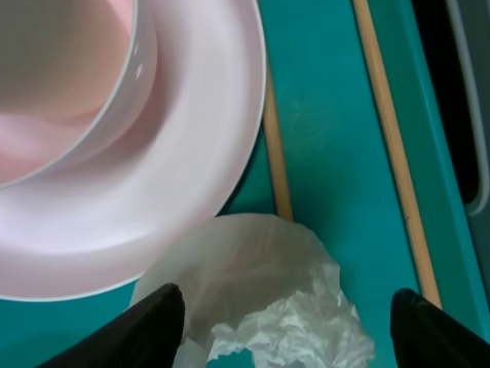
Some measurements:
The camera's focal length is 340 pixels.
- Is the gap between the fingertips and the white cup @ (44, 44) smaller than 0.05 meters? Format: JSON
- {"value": false}
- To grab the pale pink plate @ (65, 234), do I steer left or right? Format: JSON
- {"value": "left"}
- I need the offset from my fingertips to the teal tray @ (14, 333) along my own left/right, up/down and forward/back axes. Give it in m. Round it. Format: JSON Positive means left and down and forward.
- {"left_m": 0.13, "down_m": 0.06, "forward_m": 0.04}
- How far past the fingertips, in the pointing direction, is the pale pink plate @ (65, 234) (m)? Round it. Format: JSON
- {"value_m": 0.05}
